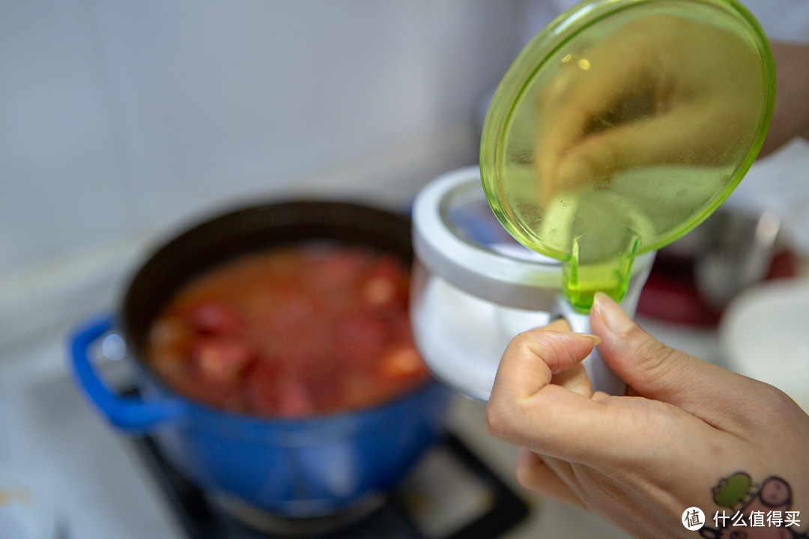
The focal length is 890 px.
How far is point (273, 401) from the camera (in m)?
0.544
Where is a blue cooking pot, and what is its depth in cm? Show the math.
Location: (249, 440)
Endpoints: (149, 260), (375, 495)
Size in the image = √((375 - 149)² + (495 - 260)²) = 326 px
True size ≈ 19.1 cm
Depth = focal length × true size / size in the image = 890 × 19.1 / 326 = 52.1 cm
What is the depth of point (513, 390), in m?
0.299
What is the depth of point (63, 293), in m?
0.645
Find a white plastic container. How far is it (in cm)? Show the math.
Location: (484, 287)
Endpoints: (413, 205), (610, 392)
Size in the image = √((610 - 413)² + (392 - 205)²) = 272 px
True size ≈ 11.5 cm
Depth = focal length × true size / size in the image = 890 × 11.5 / 272 = 37.6 cm
